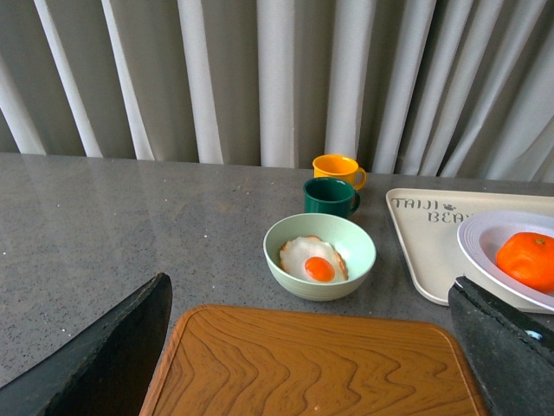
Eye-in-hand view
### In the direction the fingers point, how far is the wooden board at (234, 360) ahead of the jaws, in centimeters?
I'd say 13.1 centimeters.

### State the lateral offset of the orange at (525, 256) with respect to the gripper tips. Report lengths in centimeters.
Around 28.6 centimeters right.

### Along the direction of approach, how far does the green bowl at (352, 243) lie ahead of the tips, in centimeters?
28.2 centimeters ahead.

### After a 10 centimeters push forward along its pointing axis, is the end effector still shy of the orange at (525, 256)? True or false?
True.

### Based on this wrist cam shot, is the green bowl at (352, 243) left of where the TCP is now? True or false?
False.

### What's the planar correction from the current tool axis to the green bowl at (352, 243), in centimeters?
Move 8.8 centimeters right and 18.2 centimeters down.

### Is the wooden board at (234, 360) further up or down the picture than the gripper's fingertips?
In the picture, the wooden board at (234, 360) appears further down.

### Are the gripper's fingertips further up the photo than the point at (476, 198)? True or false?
False.

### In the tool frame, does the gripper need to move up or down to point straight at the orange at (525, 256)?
It's down in the gripper's frame.

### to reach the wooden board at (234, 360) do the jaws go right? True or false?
False.

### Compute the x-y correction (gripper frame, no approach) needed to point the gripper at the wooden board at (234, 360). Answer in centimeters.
Shift 4.7 centimeters left and 20.8 centimeters down.

